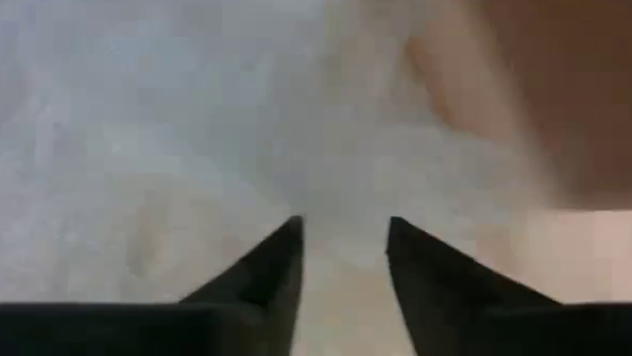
- From the camera, how far is the spot at pixel (21, 216)? Answer in a sentence.
- It's about 7.7 in away.
- How far does the camera sit from the spot at pixel (47, 290)? Tell me briefly.
- 7.5 in, roughly.
- Find the depth of the spot at pixel (44, 21). Answer in a sentence.
- The depth is 8.2 in.
- Could you work out the distance between the spot at pixel (47, 290) and the spot at pixel (441, 271)? Tell me briefly.
- Close to 8.6 in.
- depth from camera for the spot at pixel (310, 319)
Tell me briefly.
- Close to 7.4 in.
- At what distance from the camera does the spot at pixel (441, 271) appear? Tell me briefly.
- About 2.8 in from the camera.
